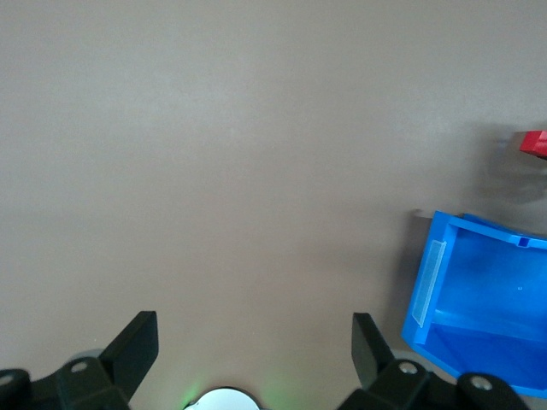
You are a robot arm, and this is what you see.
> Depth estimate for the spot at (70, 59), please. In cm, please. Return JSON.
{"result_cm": 58.8}
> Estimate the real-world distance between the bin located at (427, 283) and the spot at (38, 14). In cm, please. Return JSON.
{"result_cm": 81.9}
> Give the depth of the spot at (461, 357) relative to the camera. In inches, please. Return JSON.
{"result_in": 21.5}
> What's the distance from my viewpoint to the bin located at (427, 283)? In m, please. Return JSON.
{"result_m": 0.561}
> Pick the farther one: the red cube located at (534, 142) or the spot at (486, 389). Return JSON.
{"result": "red cube located at (534, 142)"}
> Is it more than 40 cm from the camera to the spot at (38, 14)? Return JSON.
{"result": true}
